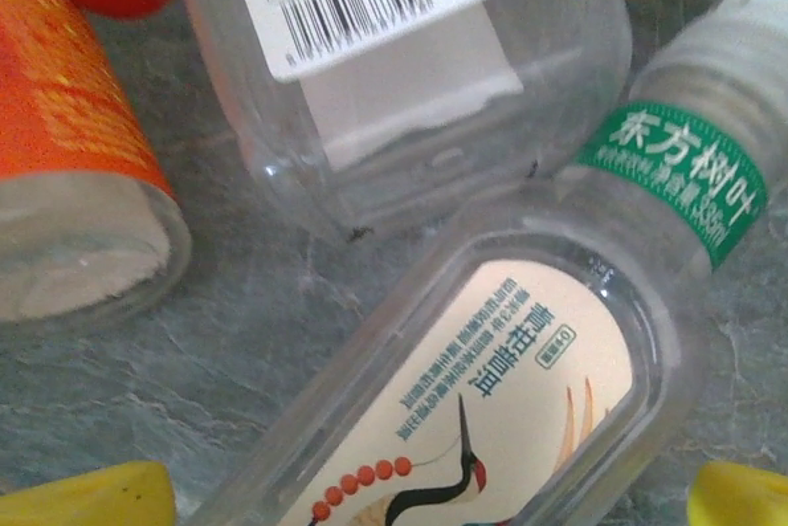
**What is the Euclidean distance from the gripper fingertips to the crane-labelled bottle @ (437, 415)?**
0.018 meters

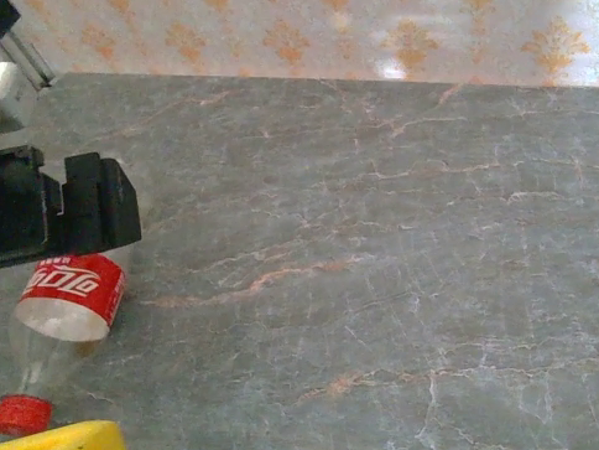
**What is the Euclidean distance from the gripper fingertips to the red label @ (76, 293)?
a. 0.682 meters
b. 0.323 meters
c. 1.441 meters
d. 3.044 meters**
b

